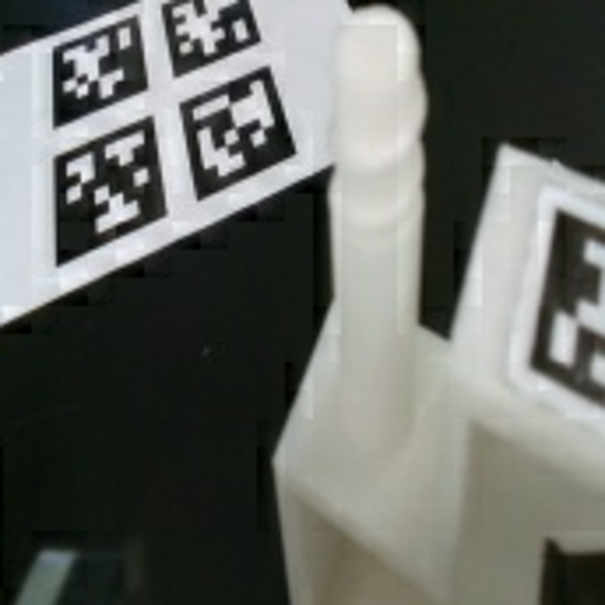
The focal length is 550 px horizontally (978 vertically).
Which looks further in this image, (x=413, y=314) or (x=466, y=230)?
(x=466, y=230)

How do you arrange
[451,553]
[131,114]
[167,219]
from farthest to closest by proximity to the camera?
[131,114], [167,219], [451,553]

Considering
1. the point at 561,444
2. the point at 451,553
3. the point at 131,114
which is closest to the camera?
the point at 561,444

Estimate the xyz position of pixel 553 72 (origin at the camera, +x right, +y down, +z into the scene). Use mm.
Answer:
(121, -63, 265)

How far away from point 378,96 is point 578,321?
0.105 ft

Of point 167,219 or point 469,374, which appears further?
point 167,219

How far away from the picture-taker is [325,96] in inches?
10.84

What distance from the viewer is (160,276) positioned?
0.770 feet

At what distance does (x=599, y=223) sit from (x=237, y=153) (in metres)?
0.200

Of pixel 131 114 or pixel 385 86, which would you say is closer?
pixel 385 86

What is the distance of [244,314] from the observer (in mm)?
220

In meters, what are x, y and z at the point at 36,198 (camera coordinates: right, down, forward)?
(-0.123, -0.027, 0.263)

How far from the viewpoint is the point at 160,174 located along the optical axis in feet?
0.860

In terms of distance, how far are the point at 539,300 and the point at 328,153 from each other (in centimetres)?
18.6

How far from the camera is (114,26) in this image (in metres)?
0.323

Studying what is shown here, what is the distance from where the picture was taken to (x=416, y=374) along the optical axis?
10.6cm

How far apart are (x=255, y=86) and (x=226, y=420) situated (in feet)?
0.396

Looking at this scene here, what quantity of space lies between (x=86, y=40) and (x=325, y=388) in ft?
0.868

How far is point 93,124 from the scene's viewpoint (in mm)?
284

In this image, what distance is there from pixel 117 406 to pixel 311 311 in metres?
0.075

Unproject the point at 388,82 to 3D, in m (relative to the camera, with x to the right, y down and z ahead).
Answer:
(0.011, -0.016, 0.073)

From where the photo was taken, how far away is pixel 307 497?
0.101 m

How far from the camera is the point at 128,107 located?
0.288 meters
